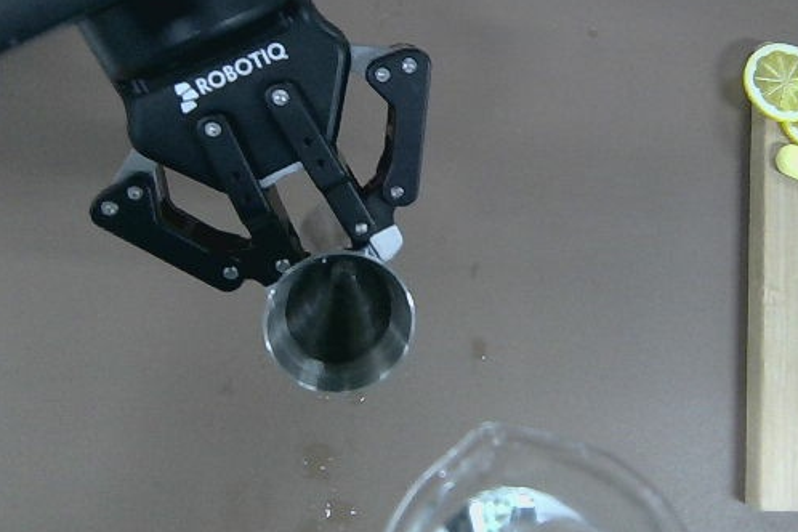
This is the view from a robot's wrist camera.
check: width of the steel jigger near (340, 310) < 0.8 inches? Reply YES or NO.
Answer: NO
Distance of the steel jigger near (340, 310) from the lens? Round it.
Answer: 10 inches
